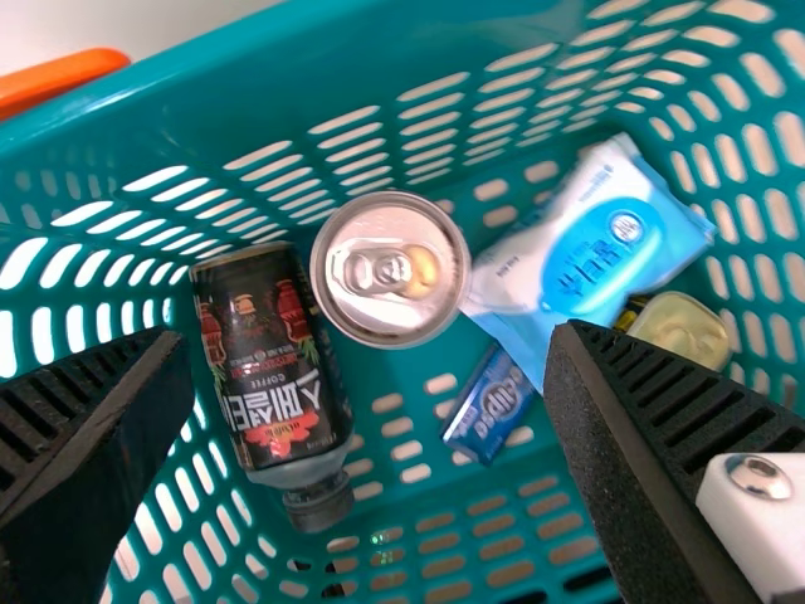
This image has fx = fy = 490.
Could you tell me the width of the small blue pack?
3.7 centimetres.

Length of the small blue pack?
6.5 centimetres.

Of the dark labelled bottle and the small blue pack, which lies nearer to the camera?
The dark labelled bottle.

Distance of the yellowish lidded container from the lens?
28.1 centimetres.

